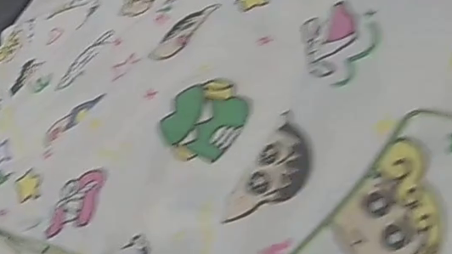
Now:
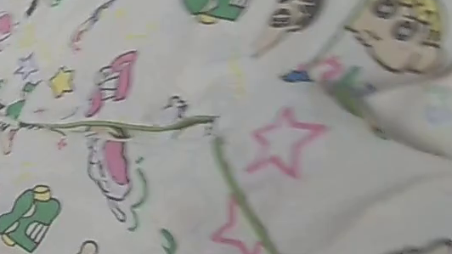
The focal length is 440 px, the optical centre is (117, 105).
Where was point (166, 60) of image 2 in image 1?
[135, 192]
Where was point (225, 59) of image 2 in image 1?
[196, 206]
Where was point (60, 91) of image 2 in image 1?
[26, 196]
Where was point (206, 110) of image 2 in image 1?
out of view
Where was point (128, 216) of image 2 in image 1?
out of view
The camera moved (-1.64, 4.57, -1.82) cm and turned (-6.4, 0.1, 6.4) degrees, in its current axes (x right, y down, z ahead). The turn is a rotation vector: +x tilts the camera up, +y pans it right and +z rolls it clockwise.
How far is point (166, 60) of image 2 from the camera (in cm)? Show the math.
Match in image 1: (135, 192)
Lens distortion: small
Corrected for the turn = (135, 192) rotated by (6.4, -0.1, -6.4) degrees = (141, 139)
Disparity in y = 139 - 60 = 79 px
Pixels from centre = 139 - 105 = 34 px
Depth = (focal length × move down - pixels from centre × move ahead) / disparity = (440 × 4.57 - 34 × (-1.82)) / 79 = (2010.8 - (-61.88)) / 79 = 2072.68 / 79 = 26.2 cm
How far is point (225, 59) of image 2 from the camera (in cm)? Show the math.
Match in image 1: (196, 206)
Lens distortion: small
Corrected for the turn = (196, 206) rotated by (6.4, -0.1, -6.4) degrees = (202, 146)
Disparity in y = 146 - 59 = 87 px
Pixels from centre = 146 - 105 = 41 px
Depth = (focal length × move down - pixels from centre × move ahead) / disparity = (440 × 4.57 - 41 × (-1.82)) / 87 = (2010.8 - (-74.62)) / 87 = 2085.42 / 87 = 24.0 cm
